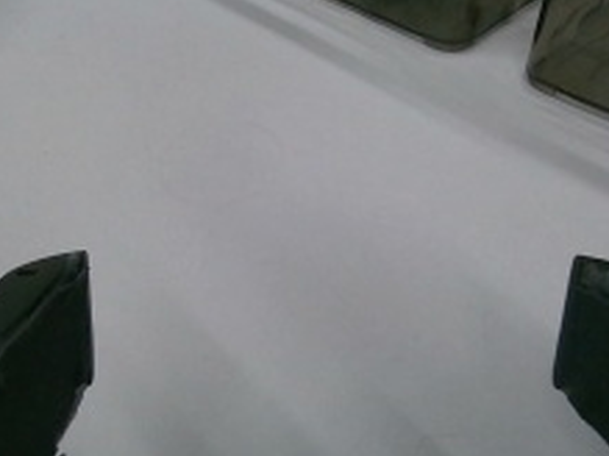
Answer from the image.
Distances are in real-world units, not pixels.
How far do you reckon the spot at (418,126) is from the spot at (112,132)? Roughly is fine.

about 10 centimetres

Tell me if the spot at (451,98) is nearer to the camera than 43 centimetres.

yes

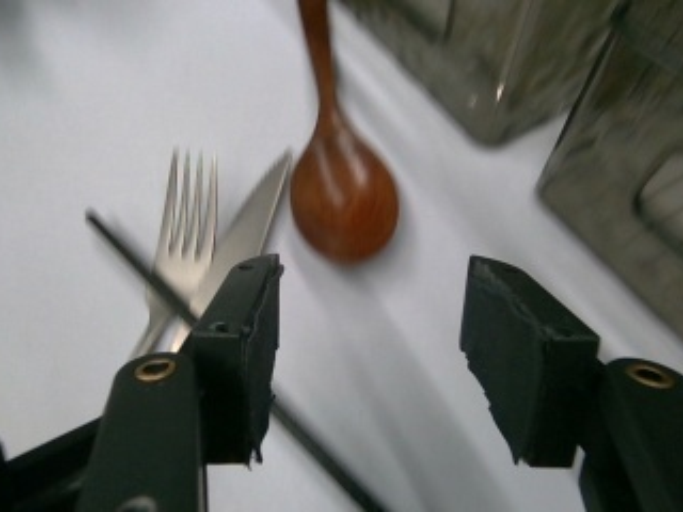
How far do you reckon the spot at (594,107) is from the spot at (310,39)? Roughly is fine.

about 14 centimetres

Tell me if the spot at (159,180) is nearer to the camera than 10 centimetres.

no

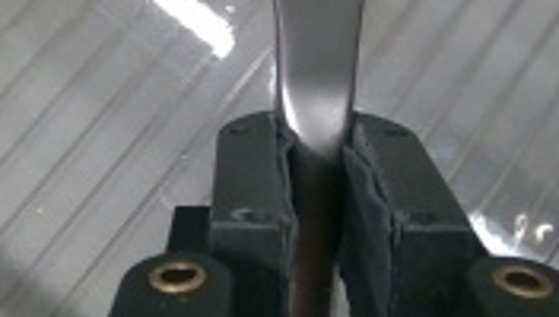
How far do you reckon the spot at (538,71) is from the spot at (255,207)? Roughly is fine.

about 12 centimetres

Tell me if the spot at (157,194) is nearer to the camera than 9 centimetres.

no

